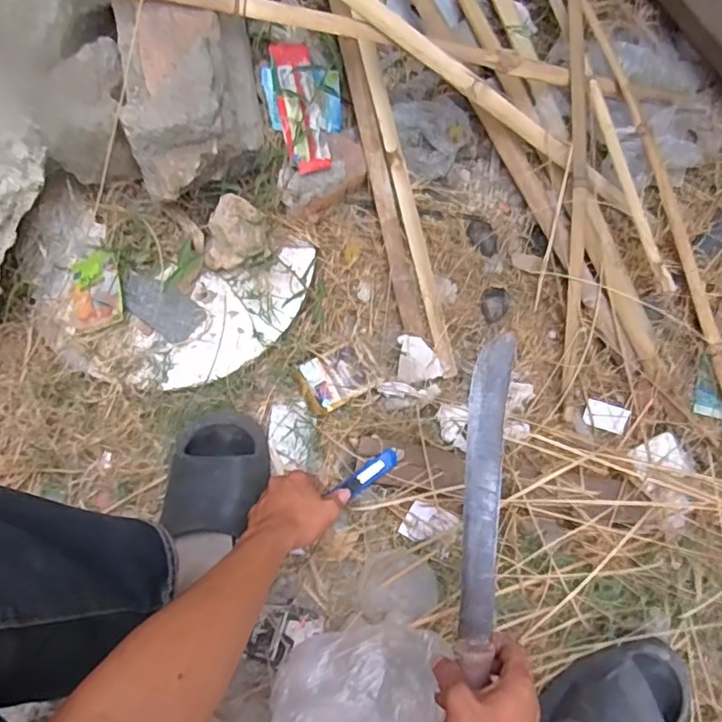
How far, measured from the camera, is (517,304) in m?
0.769

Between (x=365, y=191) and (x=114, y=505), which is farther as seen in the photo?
(x=365, y=191)

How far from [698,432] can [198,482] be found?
0.617 m

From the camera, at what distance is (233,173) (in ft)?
2.454

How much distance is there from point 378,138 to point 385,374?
1.058 ft

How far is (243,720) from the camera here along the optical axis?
65.7cm

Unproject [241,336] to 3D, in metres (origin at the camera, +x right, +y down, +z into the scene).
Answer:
(-0.155, -0.032, 0.747)

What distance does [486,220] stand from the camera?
79.1cm

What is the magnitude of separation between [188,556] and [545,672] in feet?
1.435

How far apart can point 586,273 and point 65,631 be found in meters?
0.688

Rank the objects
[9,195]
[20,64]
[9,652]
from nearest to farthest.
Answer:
[9,652] < [9,195] < [20,64]

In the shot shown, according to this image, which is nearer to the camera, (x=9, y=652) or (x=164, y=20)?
(x=9, y=652)

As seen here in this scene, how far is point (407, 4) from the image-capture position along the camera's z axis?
2.735 ft

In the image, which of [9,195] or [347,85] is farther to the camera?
[347,85]

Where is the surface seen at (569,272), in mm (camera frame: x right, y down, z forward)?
(274, -116, 749)

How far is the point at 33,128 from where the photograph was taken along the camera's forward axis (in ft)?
2.273

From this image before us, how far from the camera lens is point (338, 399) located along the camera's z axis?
2.403 feet

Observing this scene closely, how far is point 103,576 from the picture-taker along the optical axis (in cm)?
44.9

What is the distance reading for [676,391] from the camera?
29.12 inches

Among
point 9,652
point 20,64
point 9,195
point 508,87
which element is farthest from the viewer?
point 508,87

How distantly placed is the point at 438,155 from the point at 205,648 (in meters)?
0.666

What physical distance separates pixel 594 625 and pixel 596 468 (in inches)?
7.32

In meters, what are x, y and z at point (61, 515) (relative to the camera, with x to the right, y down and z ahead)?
(-0.231, 0.120, 0.441)
